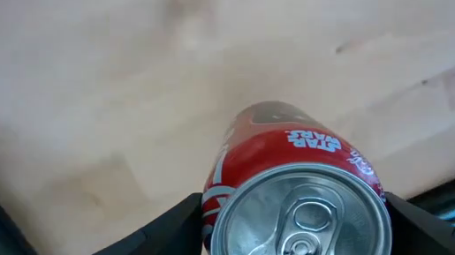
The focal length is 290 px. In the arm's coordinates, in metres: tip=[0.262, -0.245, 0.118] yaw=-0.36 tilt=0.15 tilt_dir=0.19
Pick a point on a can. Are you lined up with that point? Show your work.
Can: pixel (297, 232)
Going straight down, the gripper lands at: (279, 205)
Offset right in the image ≈ 0.000 m
Offset up in the image ≈ 0.004 m
Image right, in the arm's axes = (cos(yaw), sin(yaw)) = (cos(-0.36), sin(-0.36)) = (0.936, -0.352)
Image up, in the arm's axes = (-sin(yaw), cos(yaw)) = (0.352, 0.936)
Move = offset right * image right + offset up * image up = 0.000 * (0.936, -0.352) + 0.004 * (0.352, 0.936) = (0.001, 0.004) m
Goal = tip + move = (0.262, -0.245) + (0.001, 0.004) = (0.263, -0.241) m
Distance to move = sqrt(0.001^2 + 0.004^2) = 0.004 m
Lined up (within 0.02 m)? 0.004 < 0.02, so yes
